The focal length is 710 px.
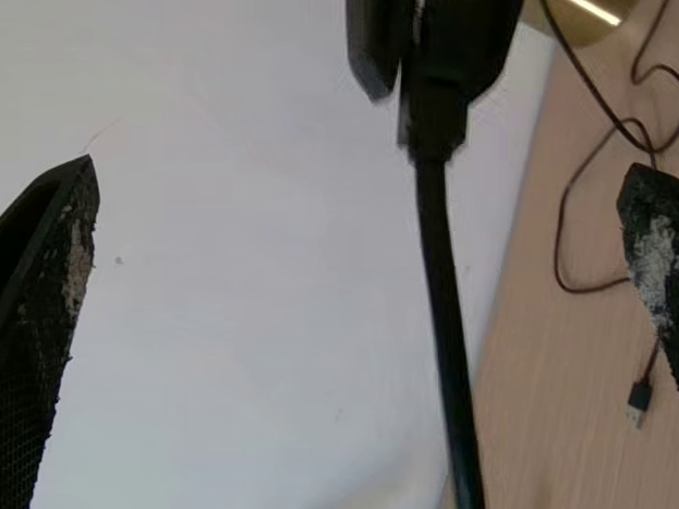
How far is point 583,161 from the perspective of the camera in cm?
61.4

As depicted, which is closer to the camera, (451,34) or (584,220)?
(451,34)

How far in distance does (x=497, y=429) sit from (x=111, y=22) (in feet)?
1.495

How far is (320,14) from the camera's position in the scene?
613mm

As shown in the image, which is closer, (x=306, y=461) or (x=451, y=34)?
(x=451, y=34)

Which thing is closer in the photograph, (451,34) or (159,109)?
(451,34)

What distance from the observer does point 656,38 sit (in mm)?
586

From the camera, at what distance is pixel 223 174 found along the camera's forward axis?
569 mm

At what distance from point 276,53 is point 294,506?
14.67 inches

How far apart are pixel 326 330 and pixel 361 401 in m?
0.066

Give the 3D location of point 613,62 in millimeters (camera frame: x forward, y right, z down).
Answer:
(624, 240, -169)

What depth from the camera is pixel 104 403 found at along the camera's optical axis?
52.1 cm

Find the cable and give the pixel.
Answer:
[446,337]

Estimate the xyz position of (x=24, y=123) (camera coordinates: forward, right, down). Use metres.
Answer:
(0.513, -0.236, -0.098)

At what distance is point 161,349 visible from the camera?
54.0cm

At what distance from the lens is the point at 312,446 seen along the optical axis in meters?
0.581

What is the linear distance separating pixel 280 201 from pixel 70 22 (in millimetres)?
218

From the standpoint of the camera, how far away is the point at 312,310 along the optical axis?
0.590m
